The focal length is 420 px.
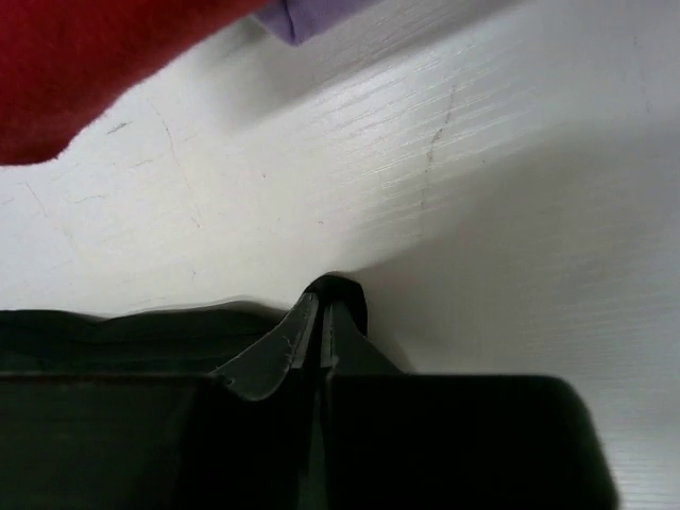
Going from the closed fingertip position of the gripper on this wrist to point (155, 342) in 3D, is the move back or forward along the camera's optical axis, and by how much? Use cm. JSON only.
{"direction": "forward", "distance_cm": 5.6}

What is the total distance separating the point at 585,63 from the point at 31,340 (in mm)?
308

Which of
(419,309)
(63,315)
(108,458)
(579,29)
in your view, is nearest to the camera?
(108,458)

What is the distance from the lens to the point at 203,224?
0.162 meters

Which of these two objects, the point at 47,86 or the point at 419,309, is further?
the point at 419,309

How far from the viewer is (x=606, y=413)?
5.46 inches

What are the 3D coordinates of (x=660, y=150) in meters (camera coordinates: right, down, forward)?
(0.076, -0.026, 0.097)

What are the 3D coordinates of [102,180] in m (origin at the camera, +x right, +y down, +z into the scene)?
(-0.098, -0.034, 0.171)

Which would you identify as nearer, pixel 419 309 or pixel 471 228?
pixel 471 228

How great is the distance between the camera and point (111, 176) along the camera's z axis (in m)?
0.168

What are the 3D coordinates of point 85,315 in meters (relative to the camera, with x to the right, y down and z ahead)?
(-0.142, 0.030, 0.229)

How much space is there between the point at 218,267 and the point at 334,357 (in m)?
0.097

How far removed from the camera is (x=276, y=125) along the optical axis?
130 millimetres

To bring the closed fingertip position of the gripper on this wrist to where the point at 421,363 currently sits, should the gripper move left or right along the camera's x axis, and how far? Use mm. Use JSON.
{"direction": "right", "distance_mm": 37}

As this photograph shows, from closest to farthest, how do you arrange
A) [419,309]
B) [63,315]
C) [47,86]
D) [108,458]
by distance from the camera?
[108,458]
[47,86]
[419,309]
[63,315]

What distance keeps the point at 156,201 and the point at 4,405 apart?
0.145 m

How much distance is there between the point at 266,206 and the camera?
14.7cm

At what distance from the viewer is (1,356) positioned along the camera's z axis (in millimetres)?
271

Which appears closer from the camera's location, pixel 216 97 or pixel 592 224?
pixel 592 224

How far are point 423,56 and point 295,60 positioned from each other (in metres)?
0.036

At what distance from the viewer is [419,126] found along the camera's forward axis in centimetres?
11.5

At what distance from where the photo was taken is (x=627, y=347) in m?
0.124

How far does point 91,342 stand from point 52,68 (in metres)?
0.208

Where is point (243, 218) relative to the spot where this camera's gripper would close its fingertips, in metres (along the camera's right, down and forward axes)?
(-0.029, -0.032, 0.004)

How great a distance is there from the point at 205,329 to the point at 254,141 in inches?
3.61

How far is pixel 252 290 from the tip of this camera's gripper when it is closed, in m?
0.037

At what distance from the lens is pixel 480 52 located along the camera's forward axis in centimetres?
10.0
